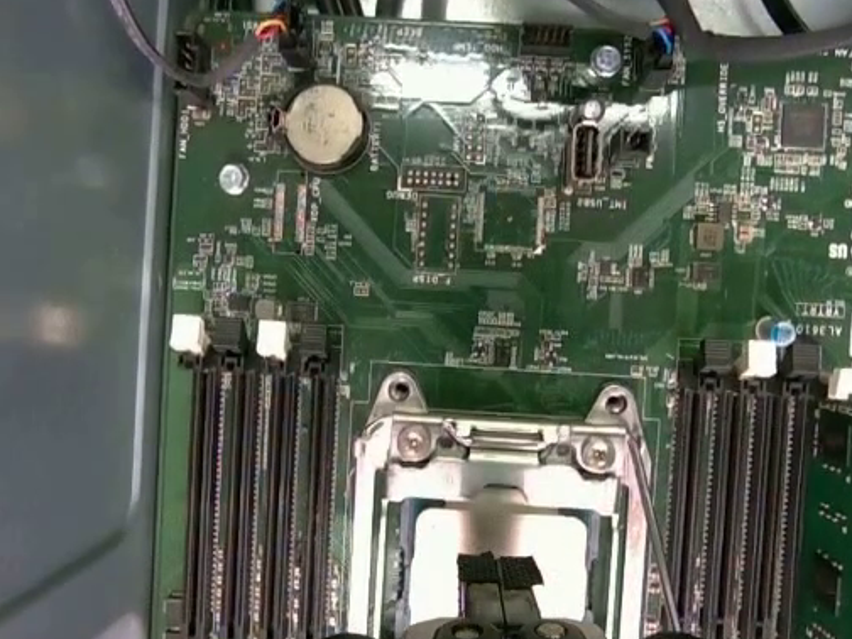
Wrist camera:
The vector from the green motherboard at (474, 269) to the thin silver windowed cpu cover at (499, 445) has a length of 5 cm.
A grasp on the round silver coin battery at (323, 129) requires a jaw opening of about 2 cm.
